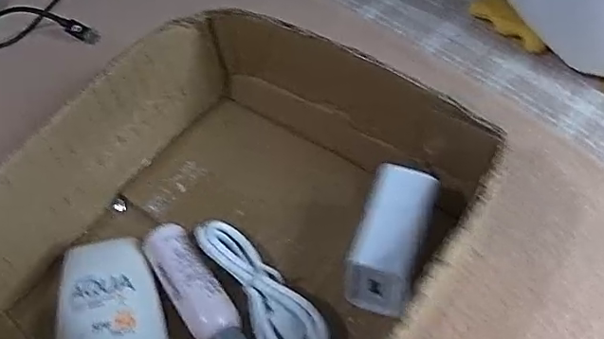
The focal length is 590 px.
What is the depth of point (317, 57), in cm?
24.8
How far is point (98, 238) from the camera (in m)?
0.270
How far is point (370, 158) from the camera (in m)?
0.268
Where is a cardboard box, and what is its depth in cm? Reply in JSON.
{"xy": [253, 123], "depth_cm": 29.8}
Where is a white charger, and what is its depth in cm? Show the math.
Position in the image: (385, 246)
Endpoints: (369, 311), (407, 167)
Size in pixels = sqrt((407 - 369)^2 + (311 - 167)^2) = 149 px
True size: about 5.7 cm
Distance = focal length * true size / size in pixels = 590 * 5.7 / 149 = 22.6 cm
